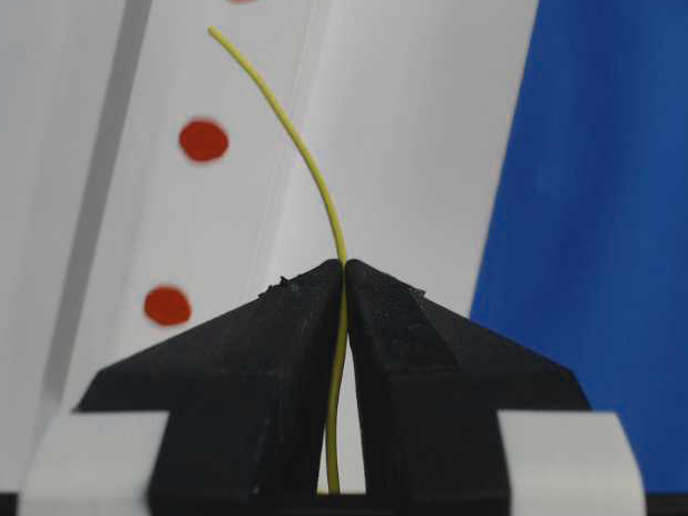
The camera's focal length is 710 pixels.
Operator: For the point at (x=404, y=90) and the point at (x=149, y=417), how much farther from the camera is the first, in m?
Robot: about 0.208 m
Operator: Could you estimate how far the point at (x=385, y=31) is from the camera, in m?
Robot: about 0.276 m
Operator: Estimate how far from the lens the point at (x=336, y=122) is. (in m)
Robot: about 0.275 m
Operator: Between the point at (x=139, y=164) and the point at (x=598, y=58), which is further from where the shot was taken?
Robot: the point at (x=598, y=58)
